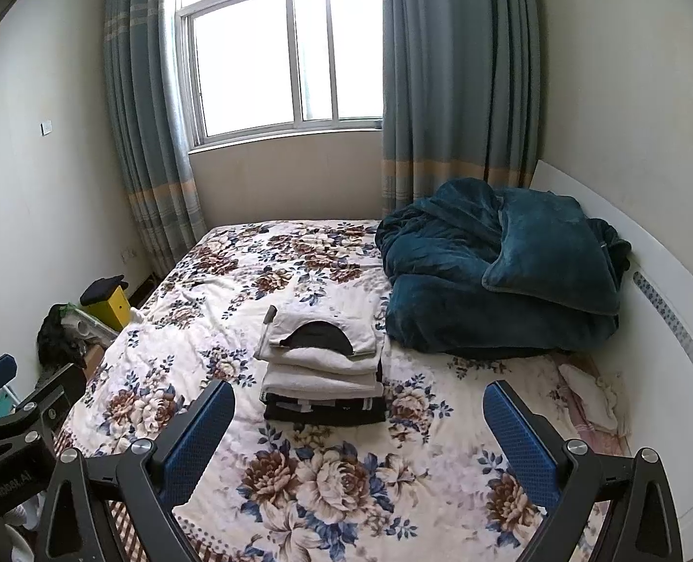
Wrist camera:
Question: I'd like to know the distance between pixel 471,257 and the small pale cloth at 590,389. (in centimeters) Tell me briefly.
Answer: 61.0 cm or so.

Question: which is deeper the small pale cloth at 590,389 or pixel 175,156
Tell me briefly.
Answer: Pixel 175,156.

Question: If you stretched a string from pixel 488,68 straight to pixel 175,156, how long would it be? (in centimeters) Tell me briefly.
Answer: Just about 206.5 cm.

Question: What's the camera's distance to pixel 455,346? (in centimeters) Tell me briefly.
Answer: Roughly 81.0 cm.

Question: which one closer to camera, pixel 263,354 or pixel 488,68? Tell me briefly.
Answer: Going with pixel 263,354.

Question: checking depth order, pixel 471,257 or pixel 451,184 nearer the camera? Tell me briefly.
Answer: Should be pixel 471,257.

